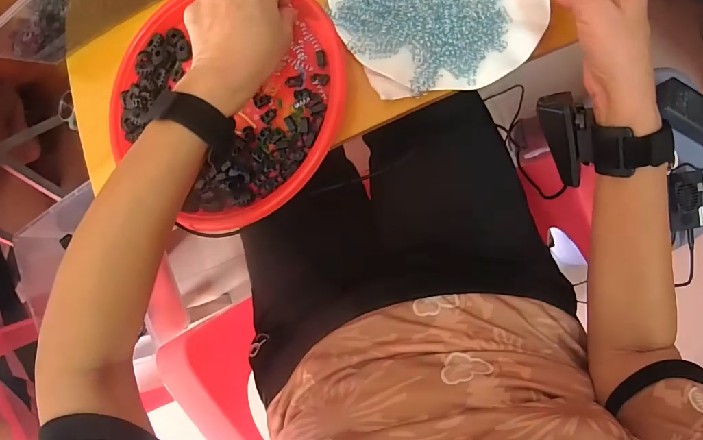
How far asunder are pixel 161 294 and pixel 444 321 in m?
0.541

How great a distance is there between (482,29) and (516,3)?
4.5cm

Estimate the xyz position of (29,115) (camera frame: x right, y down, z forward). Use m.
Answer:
(-0.946, -0.300, 0.953)

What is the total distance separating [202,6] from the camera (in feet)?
0.888

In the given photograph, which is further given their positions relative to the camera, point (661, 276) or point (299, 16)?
point (299, 16)

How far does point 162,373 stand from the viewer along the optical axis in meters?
0.402

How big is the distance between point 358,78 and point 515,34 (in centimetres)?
14.6

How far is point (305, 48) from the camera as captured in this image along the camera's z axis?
355mm

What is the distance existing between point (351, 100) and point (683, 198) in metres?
0.439

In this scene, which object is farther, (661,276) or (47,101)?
(47,101)

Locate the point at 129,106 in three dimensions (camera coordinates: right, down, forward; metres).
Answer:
(-0.219, -0.111, 0.367)

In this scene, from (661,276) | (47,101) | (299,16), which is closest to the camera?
(661,276)

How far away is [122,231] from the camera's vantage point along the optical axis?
218mm

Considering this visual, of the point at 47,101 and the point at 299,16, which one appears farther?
the point at 47,101

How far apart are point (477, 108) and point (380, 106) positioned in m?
0.144

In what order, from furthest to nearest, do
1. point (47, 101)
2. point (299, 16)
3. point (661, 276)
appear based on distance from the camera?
point (47, 101) → point (299, 16) → point (661, 276)

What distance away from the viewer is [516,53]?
30.8 centimetres

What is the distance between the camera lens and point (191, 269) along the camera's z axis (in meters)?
0.907

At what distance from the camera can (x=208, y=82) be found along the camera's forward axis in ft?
0.850

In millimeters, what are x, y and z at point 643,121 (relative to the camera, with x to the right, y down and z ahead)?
(186, -62, 219)

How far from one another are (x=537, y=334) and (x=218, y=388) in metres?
0.321

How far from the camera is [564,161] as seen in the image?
291mm

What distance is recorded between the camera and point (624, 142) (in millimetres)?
230
